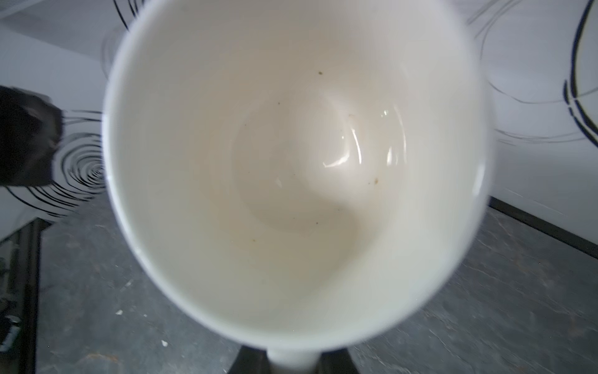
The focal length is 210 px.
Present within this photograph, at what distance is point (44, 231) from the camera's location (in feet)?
1.744

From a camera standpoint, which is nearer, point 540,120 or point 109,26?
point 540,120

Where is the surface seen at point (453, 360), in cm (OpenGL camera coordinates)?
(19.4, -19.7, -25.1)

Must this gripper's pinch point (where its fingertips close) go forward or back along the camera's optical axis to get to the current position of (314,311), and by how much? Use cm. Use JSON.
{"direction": "back", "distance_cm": 3.3}

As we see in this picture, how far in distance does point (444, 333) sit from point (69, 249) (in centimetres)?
74.1

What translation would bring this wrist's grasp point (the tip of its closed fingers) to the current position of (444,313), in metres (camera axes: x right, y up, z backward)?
(0.205, -0.109, -0.184)

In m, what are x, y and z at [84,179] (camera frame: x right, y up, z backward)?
(-0.604, 0.016, -0.608)

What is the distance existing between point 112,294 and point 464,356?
562mm

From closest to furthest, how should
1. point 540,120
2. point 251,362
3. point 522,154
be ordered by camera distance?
point 251,362 < point 540,120 < point 522,154

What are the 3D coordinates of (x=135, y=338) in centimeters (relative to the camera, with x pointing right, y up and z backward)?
(-25.5, -23.2, -33.9)

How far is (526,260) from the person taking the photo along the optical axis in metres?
0.294

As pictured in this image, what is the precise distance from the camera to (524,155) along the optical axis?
31.2 cm

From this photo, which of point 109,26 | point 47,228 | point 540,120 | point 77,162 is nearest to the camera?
point 540,120

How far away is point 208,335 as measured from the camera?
0.318 meters

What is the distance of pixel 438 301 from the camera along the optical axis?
287mm

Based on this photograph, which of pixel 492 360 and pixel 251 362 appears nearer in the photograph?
pixel 251 362

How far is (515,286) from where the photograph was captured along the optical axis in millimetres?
280

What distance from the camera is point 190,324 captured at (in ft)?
1.095

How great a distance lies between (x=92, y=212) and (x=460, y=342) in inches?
30.75

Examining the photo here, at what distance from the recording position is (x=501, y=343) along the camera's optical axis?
25.1cm

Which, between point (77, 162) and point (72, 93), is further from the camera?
point (77, 162)

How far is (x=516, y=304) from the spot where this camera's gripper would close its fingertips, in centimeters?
35.2

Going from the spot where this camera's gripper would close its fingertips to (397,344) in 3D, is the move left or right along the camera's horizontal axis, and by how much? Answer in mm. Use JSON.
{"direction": "right", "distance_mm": 137}

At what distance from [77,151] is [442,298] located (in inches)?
34.40

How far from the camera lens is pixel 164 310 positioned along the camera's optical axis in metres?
0.355

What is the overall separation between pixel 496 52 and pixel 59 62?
0.835 meters

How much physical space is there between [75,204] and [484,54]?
991 millimetres
